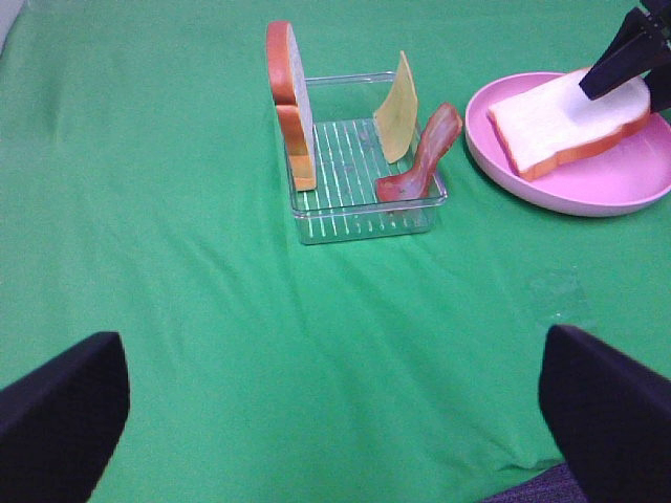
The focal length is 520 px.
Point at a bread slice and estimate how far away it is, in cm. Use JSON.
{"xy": [548, 126], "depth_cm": 52.7}
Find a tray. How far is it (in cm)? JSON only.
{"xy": [337, 212], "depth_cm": 44.0}
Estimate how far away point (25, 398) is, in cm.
8.7
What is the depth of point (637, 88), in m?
0.49
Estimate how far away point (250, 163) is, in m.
0.53
